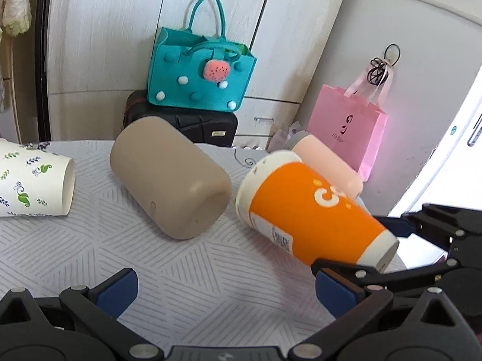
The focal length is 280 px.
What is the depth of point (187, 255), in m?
0.246
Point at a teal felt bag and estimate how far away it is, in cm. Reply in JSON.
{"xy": [200, 75], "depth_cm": 72.5}
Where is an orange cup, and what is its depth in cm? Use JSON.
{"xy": [310, 207], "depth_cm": 20.4}
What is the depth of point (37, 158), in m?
0.195
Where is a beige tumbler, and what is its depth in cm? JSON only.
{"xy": [170, 184], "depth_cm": 21.9}
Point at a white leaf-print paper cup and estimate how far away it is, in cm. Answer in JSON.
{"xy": [27, 179], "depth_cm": 18.5}
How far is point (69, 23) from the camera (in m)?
0.608
